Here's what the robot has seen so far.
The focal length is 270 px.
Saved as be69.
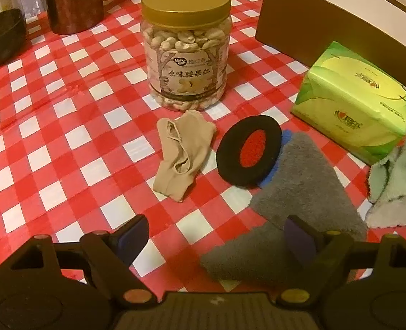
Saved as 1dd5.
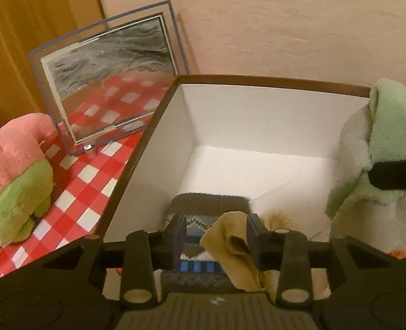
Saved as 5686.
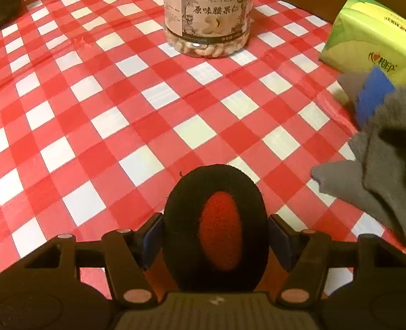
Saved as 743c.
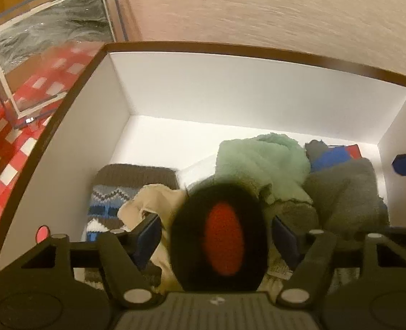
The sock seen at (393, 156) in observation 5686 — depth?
18.0 cm

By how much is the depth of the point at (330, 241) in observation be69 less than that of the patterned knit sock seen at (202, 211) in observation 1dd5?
18.7 cm

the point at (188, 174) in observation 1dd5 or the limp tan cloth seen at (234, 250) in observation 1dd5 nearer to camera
The limp tan cloth seen at (234, 250) in observation 1dd5

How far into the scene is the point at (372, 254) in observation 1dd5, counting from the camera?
7.5 cm

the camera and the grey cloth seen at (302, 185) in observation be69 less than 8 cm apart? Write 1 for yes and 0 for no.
0

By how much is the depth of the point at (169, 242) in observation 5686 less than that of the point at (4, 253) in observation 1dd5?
15.1 cm

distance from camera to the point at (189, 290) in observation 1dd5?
22.9 cm

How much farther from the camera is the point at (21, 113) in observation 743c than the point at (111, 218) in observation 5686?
15.2 cm

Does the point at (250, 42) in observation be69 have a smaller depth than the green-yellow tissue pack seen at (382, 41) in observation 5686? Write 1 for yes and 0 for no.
0

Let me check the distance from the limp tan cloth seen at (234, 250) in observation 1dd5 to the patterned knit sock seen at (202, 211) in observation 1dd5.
6.4 cm

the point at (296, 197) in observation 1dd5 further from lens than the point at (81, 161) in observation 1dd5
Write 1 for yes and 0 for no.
0

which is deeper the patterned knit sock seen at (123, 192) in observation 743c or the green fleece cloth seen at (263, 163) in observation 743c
The patterned knit sock

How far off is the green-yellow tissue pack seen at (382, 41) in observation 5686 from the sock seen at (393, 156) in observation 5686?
12.6 cm

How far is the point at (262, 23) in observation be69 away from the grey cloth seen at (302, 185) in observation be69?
29.5 cm

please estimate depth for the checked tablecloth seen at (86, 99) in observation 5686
23.6 cm

